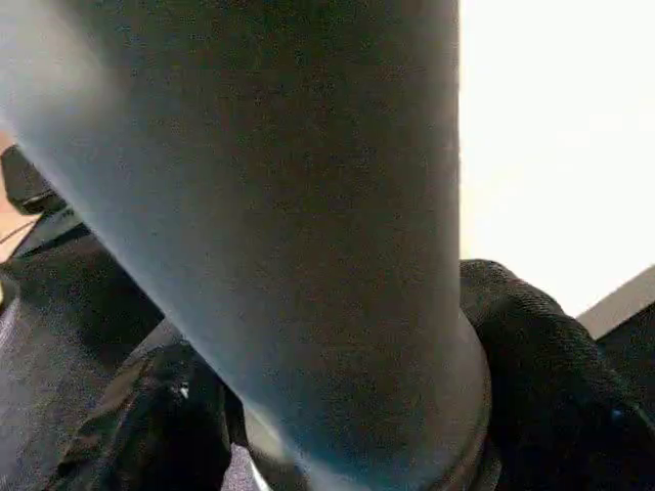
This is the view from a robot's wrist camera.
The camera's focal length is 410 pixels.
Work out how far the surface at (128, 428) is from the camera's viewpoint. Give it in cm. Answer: 6.4 cm.
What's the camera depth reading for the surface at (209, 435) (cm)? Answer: 7.5 cm.
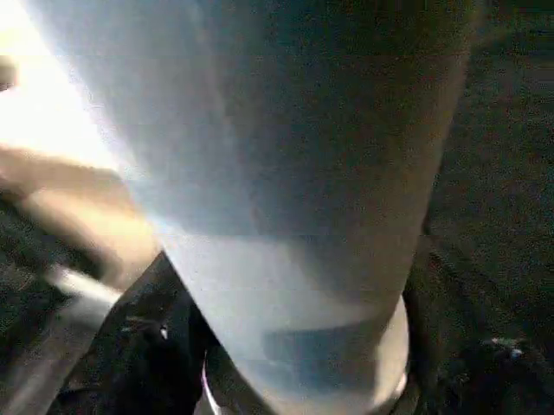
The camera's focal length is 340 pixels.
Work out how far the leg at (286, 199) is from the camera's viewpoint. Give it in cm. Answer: 4.5 cm.
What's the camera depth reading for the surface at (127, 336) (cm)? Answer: 6.8 cm.
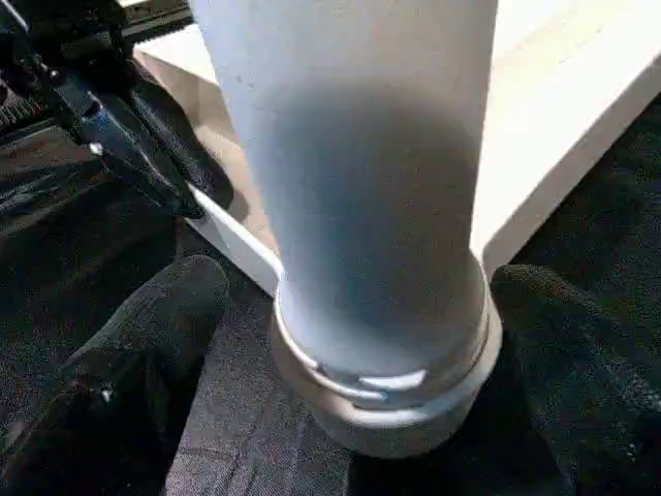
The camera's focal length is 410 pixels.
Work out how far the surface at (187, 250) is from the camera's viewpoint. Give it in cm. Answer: 22.6 cm.
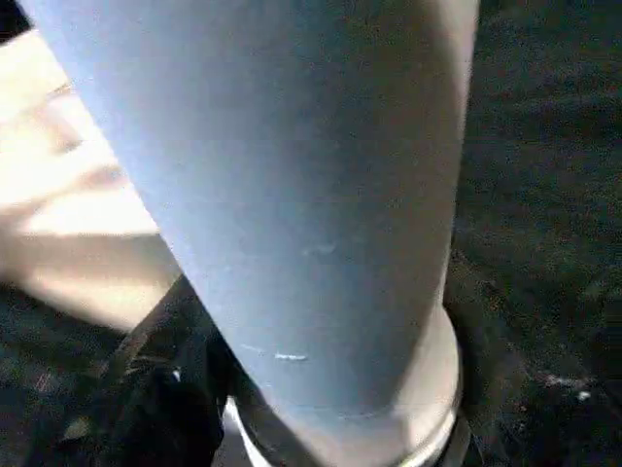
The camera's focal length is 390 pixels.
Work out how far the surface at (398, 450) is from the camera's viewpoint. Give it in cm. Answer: 8.0 cm.
